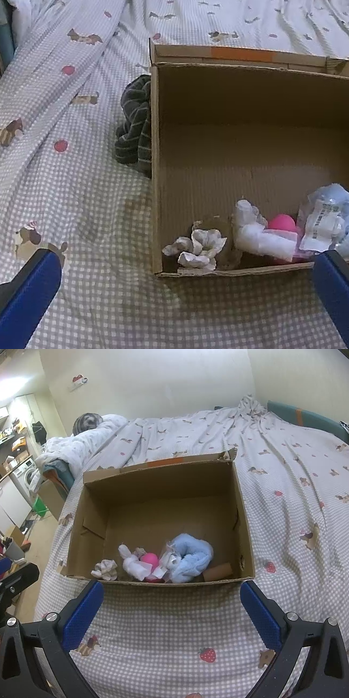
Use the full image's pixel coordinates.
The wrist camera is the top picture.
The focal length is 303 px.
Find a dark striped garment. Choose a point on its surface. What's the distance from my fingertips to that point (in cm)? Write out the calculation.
Where the fingertips would meet: at (186, 241), depth: about 13.1 cm
Dark striped garment: at (136, 126), depth: about 36.7 cm
Forward = object depth - fingertip depth = 36.7 - 13.1 = 23.6 cm
Right of the fingertips: about -6.1 cm
Down from the fingertips: about -7.9 cm
Total distance = sqrt(forward^2 + right^2 + down^2) = sqrt(23.6^2 + (-6.1)^2 + (-7.9)^2) = 25.6 cm
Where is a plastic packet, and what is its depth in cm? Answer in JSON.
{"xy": [320, 229], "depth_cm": 26.8}
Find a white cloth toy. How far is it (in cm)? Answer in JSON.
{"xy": [254, 229], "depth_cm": 27.6}
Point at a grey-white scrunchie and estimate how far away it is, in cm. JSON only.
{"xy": [198, 246], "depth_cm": 26.7}
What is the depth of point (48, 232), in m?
0.292
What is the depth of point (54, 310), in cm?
24.0
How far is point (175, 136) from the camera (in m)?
0.355
